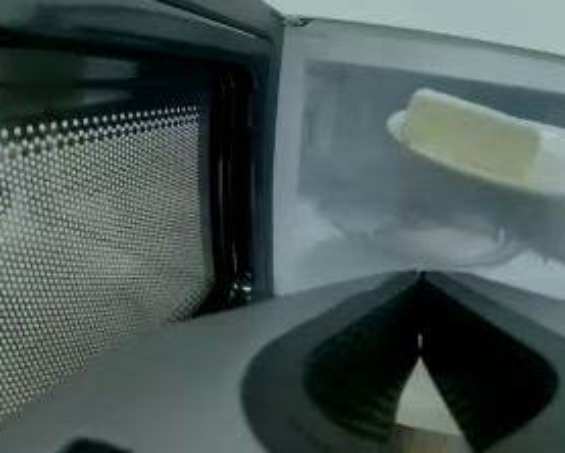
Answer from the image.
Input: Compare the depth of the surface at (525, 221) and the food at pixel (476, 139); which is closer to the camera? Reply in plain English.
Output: The food at pixel (476, 139).
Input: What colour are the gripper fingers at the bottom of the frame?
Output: The gripper fingers are black.
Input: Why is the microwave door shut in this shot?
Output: It isn't shut, the microwave door is open.
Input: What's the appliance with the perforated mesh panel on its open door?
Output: a microwave
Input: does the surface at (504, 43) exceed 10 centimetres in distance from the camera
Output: Yes.
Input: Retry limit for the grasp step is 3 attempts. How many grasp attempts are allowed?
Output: 3 attempts
